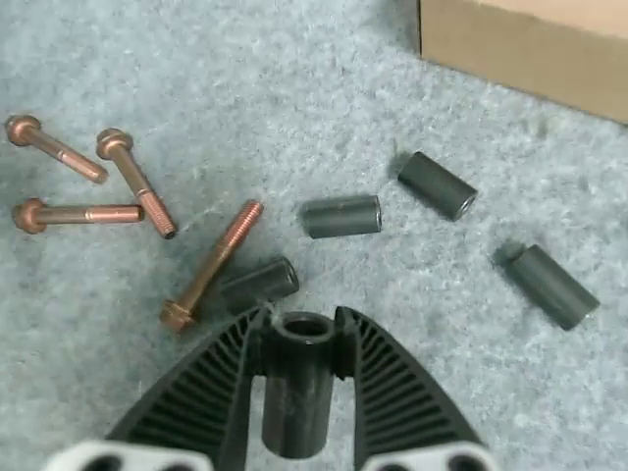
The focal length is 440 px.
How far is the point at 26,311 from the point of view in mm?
243

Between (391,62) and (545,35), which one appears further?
(391,62)

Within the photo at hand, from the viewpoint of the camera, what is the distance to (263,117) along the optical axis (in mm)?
248

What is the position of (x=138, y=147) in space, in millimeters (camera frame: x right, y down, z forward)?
(-110, -52, 260)

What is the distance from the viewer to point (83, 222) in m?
0.246

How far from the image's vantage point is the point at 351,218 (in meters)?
0.203

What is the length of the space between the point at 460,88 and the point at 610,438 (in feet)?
0.552

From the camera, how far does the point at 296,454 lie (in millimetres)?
119

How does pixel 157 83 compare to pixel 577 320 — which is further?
pixel 157 83

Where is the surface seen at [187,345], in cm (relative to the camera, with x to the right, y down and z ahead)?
(-6.7, 5.3, 21.7)

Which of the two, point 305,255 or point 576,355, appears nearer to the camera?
point 576,355

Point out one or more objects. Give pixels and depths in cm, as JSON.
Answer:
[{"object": "black sleeve", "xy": [297, 387], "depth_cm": 11.2}]

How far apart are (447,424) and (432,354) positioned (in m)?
0.115

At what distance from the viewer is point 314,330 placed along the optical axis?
120mm

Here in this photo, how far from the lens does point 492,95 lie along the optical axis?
222 mm

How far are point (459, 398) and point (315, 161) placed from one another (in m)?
0.132

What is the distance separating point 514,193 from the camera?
0.674ft

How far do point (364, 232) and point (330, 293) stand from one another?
0.034m
